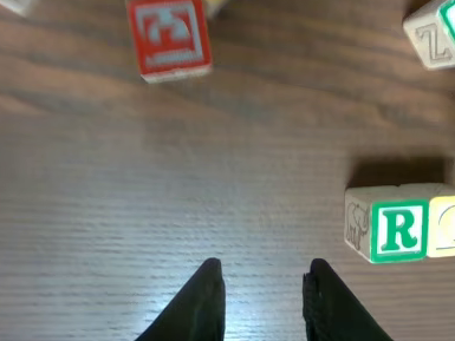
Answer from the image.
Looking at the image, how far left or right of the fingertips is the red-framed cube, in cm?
left 3.6 cm

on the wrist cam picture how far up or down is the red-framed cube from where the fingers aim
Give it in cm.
up 5.2 cm

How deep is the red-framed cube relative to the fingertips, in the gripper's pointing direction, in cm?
8.6 cm

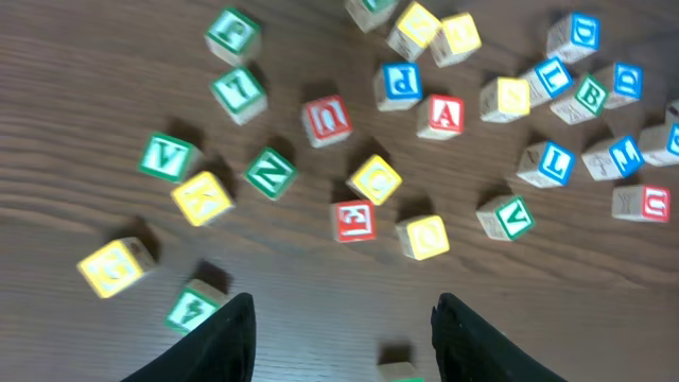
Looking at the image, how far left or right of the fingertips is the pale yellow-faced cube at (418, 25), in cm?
right 6.4 cm

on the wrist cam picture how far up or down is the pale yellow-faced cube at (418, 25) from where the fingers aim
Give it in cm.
up 7.0 cm

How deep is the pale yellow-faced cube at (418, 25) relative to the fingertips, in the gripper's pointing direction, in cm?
24.8 cm

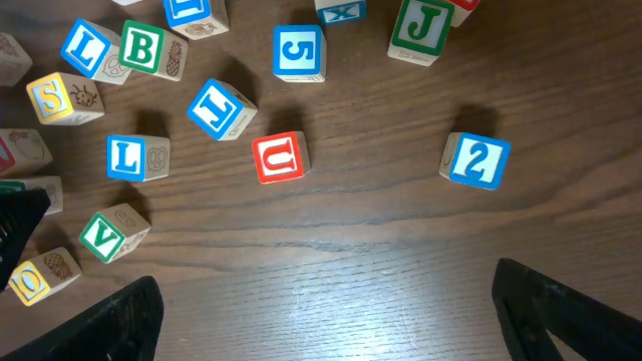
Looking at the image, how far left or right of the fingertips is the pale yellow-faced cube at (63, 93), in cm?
left 18.0 cm

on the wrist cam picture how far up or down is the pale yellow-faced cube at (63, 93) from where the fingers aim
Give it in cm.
up 3.2 cm

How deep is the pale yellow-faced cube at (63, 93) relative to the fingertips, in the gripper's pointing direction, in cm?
15.8 cm

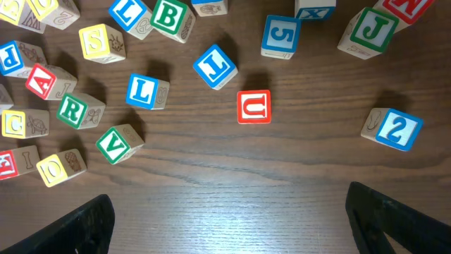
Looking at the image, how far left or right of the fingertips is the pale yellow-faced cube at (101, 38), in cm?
left 12.2 cm

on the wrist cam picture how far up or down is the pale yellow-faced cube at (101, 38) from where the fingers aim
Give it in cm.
up 5.7 cm

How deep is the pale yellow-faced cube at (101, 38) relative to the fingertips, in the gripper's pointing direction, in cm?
16.8 cm

